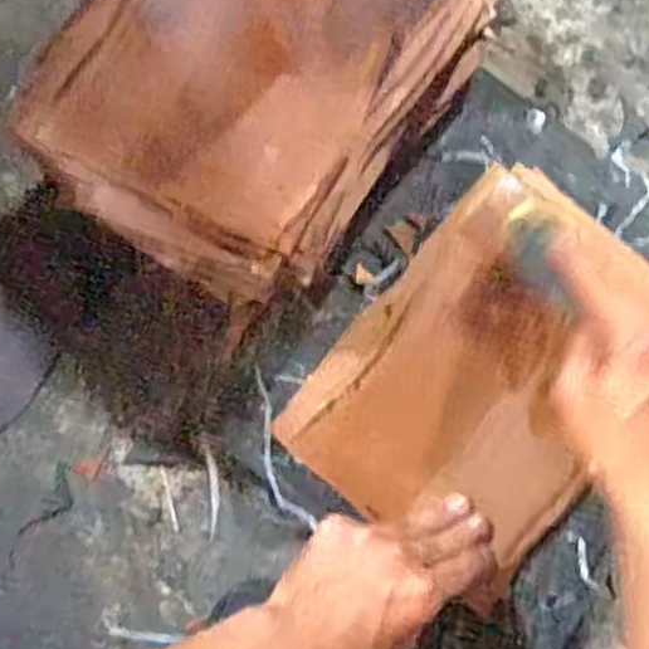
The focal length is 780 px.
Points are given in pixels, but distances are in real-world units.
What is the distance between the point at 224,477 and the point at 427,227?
0.737 feet

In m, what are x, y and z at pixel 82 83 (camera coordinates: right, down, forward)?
(-0.146, -0.145, 0.455)

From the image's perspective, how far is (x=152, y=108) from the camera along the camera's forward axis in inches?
17.76

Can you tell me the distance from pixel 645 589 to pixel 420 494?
16.6 cm

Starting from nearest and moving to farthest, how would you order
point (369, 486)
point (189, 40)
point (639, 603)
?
point (639, 603) < point (189, 40) < point (369, 486)

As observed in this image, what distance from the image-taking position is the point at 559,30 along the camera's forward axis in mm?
583

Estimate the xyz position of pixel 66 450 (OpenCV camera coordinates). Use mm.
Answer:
(-180, 85, 562)

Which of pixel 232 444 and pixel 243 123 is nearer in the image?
pixel 243 123

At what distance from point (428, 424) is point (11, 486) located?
0.29 meters

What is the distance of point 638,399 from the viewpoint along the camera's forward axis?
407 mm

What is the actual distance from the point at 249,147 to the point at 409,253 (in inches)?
6.14

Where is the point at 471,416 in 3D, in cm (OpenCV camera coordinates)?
(9.7, 5.9, 53.5)

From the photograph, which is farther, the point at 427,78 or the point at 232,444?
the point at 232,444

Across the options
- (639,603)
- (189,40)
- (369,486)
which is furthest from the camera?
(369,486)

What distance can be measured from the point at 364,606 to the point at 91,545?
20.7 centimetres

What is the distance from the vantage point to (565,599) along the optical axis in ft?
1.79

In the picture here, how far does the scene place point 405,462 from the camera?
533 millimetres

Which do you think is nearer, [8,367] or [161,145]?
[161,145]

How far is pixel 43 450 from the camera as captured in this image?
0.56 metres

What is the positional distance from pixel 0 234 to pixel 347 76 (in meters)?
0.28

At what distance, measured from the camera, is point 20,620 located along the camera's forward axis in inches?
21.58

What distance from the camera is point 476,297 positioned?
0.54 m

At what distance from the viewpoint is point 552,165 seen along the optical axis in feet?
1.86
